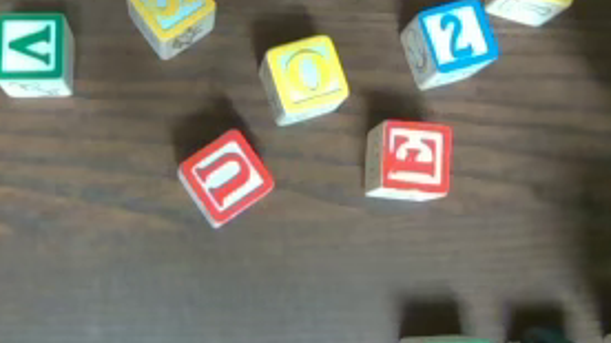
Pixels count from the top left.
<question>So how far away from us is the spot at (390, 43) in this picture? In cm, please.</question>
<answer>35.3 centimeters</answer>
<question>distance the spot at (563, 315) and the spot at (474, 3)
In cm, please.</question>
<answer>14.7 centimeters</answer>
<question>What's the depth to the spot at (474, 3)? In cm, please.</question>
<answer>33.0 centimeters</answer>
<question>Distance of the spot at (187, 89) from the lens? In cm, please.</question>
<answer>33.3 centimeters</answer>
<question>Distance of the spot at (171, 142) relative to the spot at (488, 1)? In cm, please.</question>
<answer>16.7 centimeters</answer>
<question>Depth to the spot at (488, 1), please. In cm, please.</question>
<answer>35.7 centimeters</answer>
